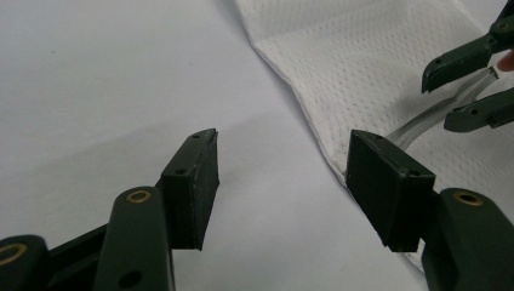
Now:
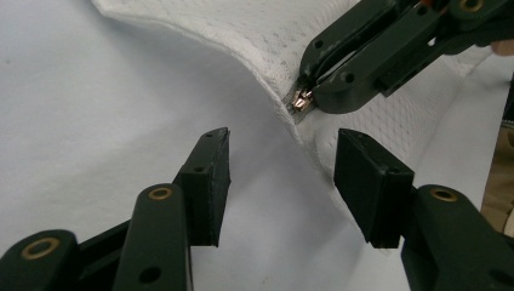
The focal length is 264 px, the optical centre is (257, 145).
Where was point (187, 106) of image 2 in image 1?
[299, 120]
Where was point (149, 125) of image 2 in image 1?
[272, 129]
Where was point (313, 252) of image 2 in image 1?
[382, 261]
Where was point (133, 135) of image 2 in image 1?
[261, 134]
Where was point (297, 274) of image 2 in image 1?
[367, 275]
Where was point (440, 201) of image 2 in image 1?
on the gripper
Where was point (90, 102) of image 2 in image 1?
[235, 104]
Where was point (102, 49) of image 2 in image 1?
[246, 67]
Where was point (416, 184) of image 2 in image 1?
hidden
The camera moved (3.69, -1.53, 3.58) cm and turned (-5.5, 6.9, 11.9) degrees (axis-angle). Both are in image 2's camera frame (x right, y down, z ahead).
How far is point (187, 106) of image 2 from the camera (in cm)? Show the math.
Same point in image 1: (299, 120)
Lens distortion: small
With the camera's turn undone = (299, 120) rotated by (5.5, -6.9, -11.9) degrees = (259, 90)
Disparity in x = 259 - 187 = 72 px
Pixels from centre = 259 - 257 = 2 px
Depth = (focal length × move right - pixels from centre × move ahead) / disparity = (264 × 3.69 - 2 × 3.58) / 72 = (974.16 - 7.16) / 72 = 967 / 72 = 13.4 cm
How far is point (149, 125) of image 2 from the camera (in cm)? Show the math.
Same point in image 1: (272, 129)
Lens distortion: small
With the camera's turn undone = (272, 129) rotated by (5.5, -6.9, -11.9) degrees = (234, 104)
Disparity in x = 234 - 149 = 85 px
Pixels from centre = 234 - 257 = -23 px
Depth = (focal length × move right - pixels from centre × move ahead) / disparity = (264 × 3.69 - (-23) × 3.58) / 85 = (974.16 - (-82.34)) / 85 = 1056.5 / 85 = 12.4 cm
